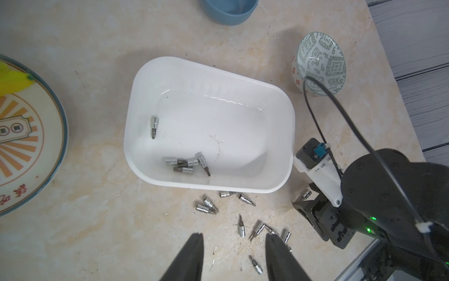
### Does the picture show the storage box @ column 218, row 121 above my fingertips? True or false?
True

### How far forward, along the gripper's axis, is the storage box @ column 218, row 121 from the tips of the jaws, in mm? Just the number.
218

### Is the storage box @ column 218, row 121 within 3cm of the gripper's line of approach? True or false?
True

